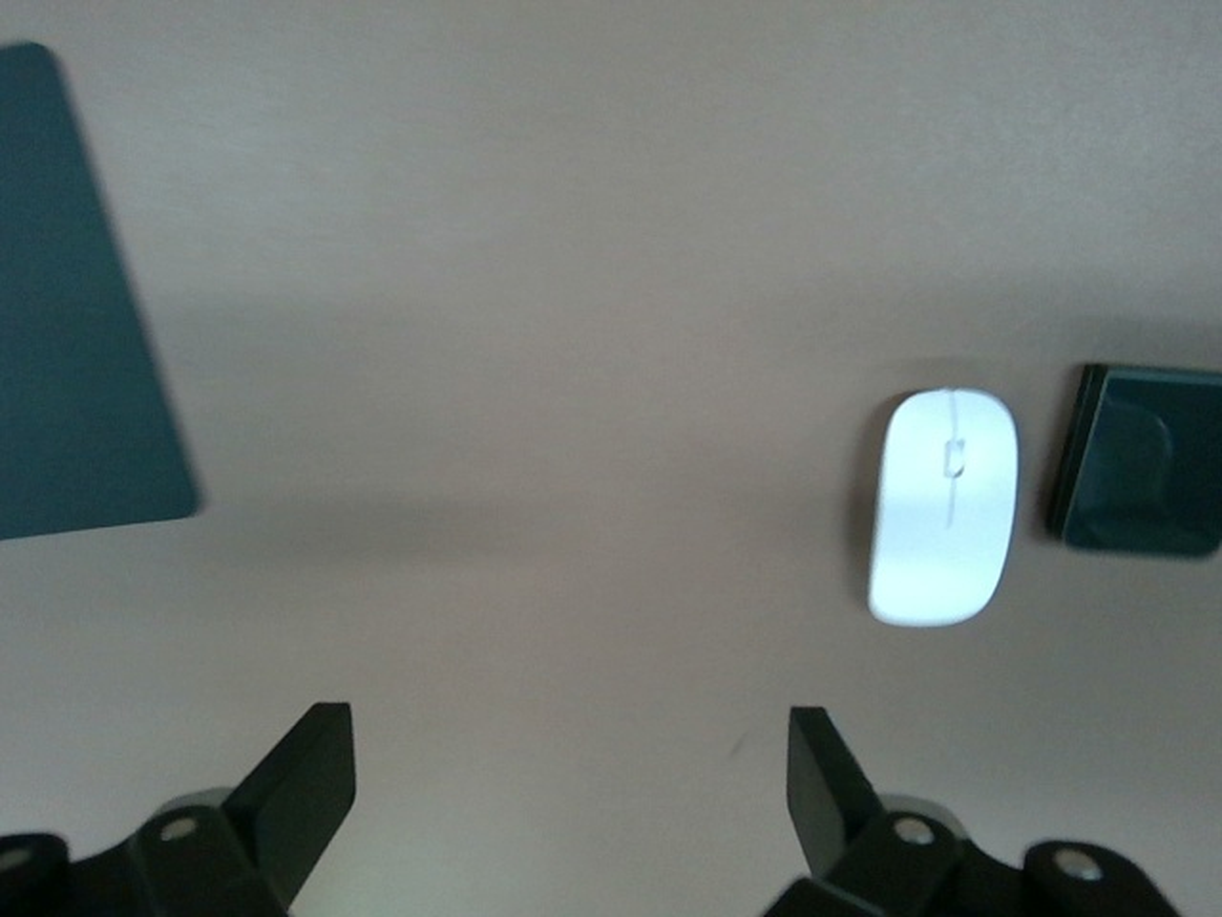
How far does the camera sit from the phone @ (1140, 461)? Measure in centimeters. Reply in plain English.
The camera sees the phone @ (1140, 461) at a depth of 32.0 centimeters.
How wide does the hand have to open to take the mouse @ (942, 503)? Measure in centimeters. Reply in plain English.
Width-wise, the mouse @ (942, 503) comes in at 5.8 centimeters.
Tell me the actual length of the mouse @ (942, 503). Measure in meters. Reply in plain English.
Taking its longest dimension, the mouse @ (942, 503) measures about 0.111 meters.
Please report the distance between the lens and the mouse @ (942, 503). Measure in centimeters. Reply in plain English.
The estimated depth of the mouse @ (942, 503) from the camera is 31.6 centimeters.
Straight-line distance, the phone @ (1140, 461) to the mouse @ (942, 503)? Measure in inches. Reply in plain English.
Between the phone @ (1140, 461) and the mouse @ (942, 503), the distance is 3.6 inches.
